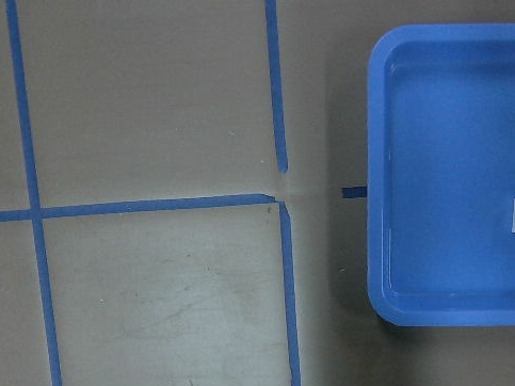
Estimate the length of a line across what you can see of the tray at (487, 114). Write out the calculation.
Physical size ~ 26.2 cm
Edge pixels: (506, 25), (506, 323)
Size in the image = 323 - 25 = 298 px
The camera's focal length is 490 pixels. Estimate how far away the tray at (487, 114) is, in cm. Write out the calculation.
Depth = focal length * physical size / size in the image = 490 * 26.2 / 298 = 43.1 cm
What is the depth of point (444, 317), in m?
0.46
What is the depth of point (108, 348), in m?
0.49
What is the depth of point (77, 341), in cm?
49.3
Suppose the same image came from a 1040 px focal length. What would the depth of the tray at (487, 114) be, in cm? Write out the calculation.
Depth = focal length * physical size / size in the image = 1040 * 26.2 / 298 = 91.4 cm
